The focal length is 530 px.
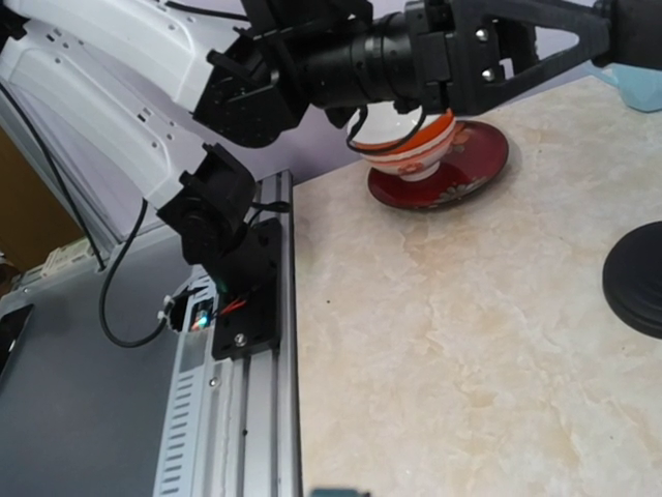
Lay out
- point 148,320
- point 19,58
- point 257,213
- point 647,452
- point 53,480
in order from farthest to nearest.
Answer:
point 257,213
point 148,320
point 53,480
point 19,58
point 647,452

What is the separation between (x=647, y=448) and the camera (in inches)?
11.26

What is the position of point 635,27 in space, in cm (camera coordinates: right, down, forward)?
(15.5, -11.1, 23.0)

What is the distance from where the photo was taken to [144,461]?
1.434 feet

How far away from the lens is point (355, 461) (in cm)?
36.6

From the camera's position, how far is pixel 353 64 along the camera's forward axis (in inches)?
12.72

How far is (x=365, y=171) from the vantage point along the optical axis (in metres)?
0.647

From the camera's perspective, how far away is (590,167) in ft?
1.613

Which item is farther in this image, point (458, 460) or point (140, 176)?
point (140, 176)

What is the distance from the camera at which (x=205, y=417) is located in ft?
1.472

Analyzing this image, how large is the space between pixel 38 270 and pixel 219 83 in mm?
642

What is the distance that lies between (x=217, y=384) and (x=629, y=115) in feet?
1.687

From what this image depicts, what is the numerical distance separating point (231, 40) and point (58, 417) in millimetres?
435

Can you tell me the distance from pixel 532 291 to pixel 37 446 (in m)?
0.516

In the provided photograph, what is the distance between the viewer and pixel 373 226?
559 mm

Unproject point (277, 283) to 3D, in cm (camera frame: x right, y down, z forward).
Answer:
(-4.9, 3.5, 53.6)

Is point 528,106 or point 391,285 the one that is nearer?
point 391,285

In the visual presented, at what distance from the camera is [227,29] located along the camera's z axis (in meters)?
0.368

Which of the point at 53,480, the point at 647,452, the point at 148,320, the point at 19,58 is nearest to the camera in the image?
the point at 647,452

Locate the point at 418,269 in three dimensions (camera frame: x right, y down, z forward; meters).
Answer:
(0.086, 0.019, 0.486)

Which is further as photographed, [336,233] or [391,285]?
[336,233]

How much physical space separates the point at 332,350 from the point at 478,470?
17.0cm

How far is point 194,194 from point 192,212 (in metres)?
0.019
